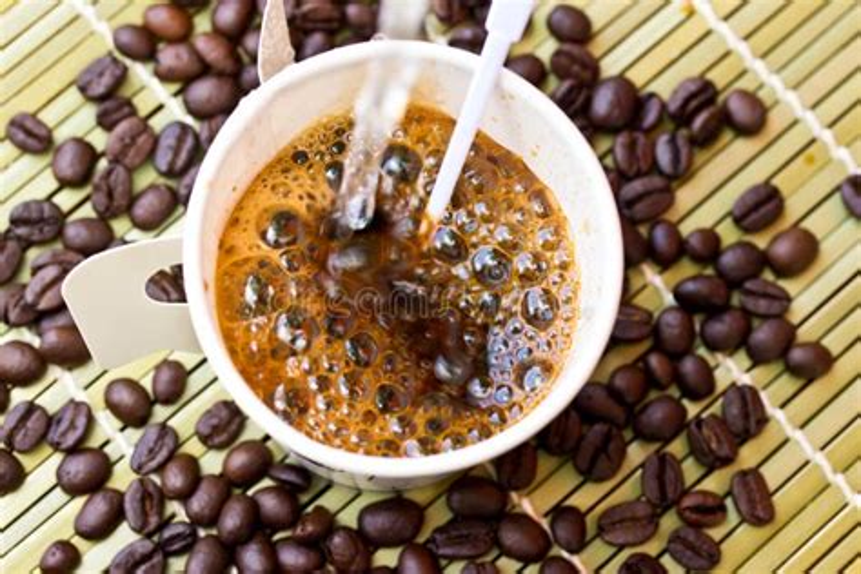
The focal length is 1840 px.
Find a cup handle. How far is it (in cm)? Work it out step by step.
Pixel: (128, 304)
Edges: (102, 253), (151, 351)
Span in the image = √((151 − 102)² + (351 − 253)²) = 110 px
Actual span ≈ 1.7 cm
Distance = focal length × actual span / span in the image = 1840 × 1.7 / 110 = 28.4 cm
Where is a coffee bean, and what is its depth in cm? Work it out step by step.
Pixel: (627, 524)
Edges: (598, 531), (656, 518)
Span in the image = √((656 − 598)² + (531 − 518)²) = 59 px
Actual span ≈ 1.1 cm
Distance = focal length × actual span / span in the image = 1840 × 1.1 / 59 = 34.3 cm
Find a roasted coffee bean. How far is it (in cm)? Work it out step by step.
Pixel: (462, 538)
Edges: (427, 544), (494, 534)
Span in the image = √((494 − 427)² + (544 − 534)²) = 68 px
Actual span ≈ 1.2 cm
Distance = focal length × actual span / span in the image = 1840 × 1.2 / 68 = 32.5 cm
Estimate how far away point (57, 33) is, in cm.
34.4
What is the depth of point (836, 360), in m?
0.339
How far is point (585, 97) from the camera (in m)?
0.342
